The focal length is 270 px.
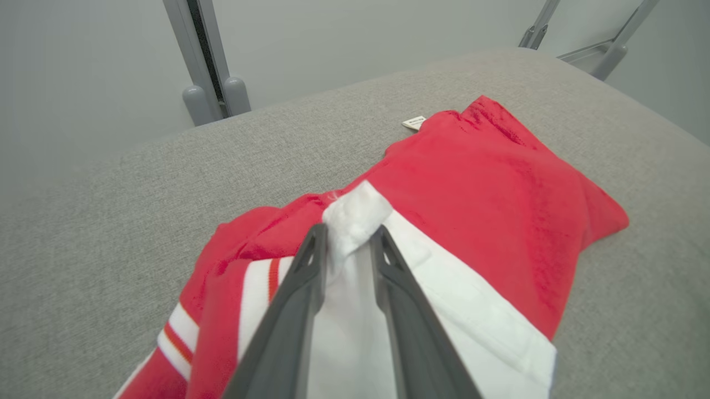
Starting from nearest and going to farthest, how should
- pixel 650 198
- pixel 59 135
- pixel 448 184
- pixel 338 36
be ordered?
pixel 448 184, pixel 650 198, pixel 59 135, pixel 338 36

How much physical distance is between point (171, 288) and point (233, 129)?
15.2 cm

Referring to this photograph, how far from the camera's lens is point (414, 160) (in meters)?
0.187

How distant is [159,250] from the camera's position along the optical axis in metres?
0.158

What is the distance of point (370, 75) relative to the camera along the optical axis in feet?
2.192

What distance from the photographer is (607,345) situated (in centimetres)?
14.5

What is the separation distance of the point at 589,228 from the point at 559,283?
5.6 cm

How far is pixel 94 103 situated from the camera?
15.90 inches

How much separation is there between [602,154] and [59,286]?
43.2cm

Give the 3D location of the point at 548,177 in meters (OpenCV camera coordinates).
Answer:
(0.128, -0.022, 0.177)

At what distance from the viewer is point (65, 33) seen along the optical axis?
12.91 inches

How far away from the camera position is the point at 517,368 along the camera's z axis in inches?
4.10

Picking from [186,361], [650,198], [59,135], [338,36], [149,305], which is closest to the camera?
[186,361]

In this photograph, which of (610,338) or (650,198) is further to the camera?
(650,198)

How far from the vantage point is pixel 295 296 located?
0.233 ft

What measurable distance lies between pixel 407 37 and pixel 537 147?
564 mm

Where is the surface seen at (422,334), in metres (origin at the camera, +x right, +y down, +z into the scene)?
(0.016, 0.029, 0.062)

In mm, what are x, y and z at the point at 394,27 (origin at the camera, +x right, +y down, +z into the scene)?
(89, -417, 609)

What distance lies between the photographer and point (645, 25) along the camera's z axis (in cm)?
68.0

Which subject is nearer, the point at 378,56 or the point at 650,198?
the point at 650,198

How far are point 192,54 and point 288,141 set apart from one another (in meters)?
0.358

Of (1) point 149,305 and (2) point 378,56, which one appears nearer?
(1) point 149,305

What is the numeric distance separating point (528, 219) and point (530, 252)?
2.4 centimetres
